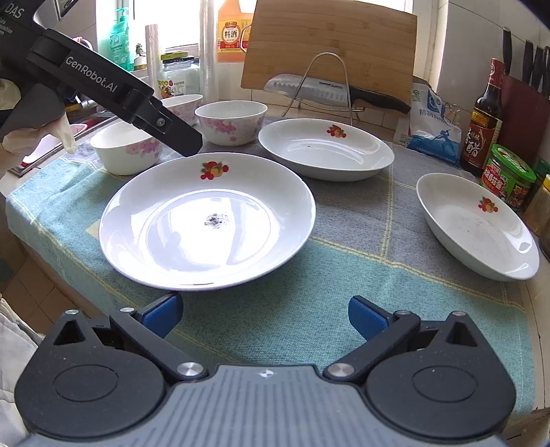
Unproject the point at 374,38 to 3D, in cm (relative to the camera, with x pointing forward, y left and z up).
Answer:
(36.9, -22.0, 39.9)

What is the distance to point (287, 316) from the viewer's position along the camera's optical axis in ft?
0.543

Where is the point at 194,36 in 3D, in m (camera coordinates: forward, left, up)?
(0.654, 0.245, 0.680)

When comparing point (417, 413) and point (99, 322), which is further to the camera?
point (99, 322)

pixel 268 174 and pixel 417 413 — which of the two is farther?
pixel 268 174

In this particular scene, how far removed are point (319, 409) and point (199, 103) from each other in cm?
46.0

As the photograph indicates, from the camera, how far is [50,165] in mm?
342

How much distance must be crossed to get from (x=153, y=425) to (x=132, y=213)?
21.7 cm

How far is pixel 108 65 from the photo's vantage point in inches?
3.02

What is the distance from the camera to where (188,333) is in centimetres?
15.3

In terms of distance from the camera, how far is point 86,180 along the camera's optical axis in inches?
11.50

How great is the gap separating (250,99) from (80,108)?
1.866 ft

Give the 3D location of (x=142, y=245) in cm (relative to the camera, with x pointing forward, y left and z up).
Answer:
(20.0, 10.5, -0.8)

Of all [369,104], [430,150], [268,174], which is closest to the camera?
[268,174]

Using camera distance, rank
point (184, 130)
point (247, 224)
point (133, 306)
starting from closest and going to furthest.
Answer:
point (184, 130), point (133, 306), point (247, 224)

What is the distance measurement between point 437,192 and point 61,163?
0.607 meters

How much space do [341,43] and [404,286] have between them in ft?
1.581

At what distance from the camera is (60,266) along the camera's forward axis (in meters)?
0.220

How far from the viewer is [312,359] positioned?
0.143m

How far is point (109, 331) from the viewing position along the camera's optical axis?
0.244 feet

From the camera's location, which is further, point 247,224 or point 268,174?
point 268,174

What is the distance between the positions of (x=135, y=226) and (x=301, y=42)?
48.5 centimetres

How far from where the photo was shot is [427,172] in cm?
34.3
